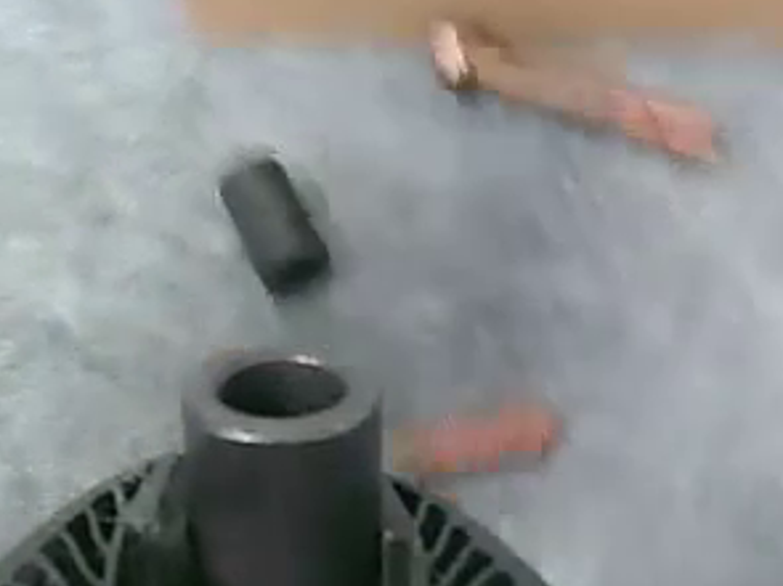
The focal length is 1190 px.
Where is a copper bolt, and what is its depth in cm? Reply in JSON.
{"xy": [468, 57], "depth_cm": 30.7}
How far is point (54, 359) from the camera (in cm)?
29.3
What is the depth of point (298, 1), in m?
0.324
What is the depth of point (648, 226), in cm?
29.0
